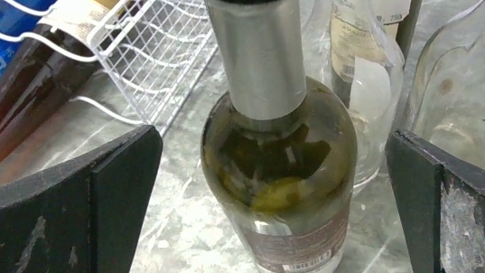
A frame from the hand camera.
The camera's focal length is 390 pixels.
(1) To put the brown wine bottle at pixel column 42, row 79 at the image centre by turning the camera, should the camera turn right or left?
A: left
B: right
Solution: A
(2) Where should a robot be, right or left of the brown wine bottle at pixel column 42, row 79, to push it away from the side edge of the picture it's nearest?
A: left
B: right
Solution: A
